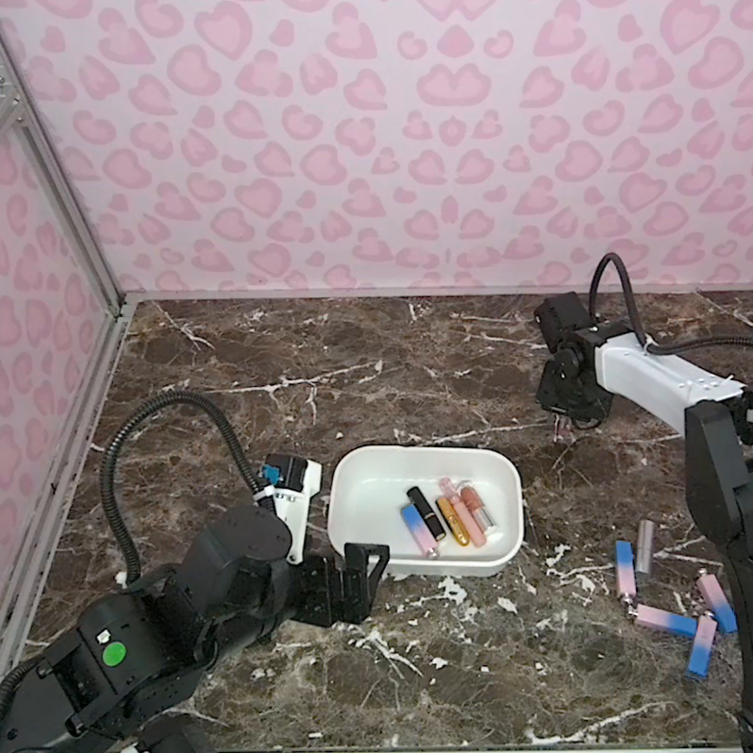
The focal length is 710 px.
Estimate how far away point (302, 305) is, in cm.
123.0
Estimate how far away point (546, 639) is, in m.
0.862
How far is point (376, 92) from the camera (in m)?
1.001
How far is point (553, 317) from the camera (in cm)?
91.3
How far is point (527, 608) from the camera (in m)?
0.886
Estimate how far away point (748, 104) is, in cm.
101.3
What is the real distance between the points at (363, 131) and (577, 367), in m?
0.489
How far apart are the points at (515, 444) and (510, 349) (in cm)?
18.2
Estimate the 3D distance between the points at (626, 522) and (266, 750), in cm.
53.0
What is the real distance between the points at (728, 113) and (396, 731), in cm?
93.8
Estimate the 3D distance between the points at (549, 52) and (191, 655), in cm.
84.2
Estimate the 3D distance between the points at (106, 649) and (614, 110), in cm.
92.1
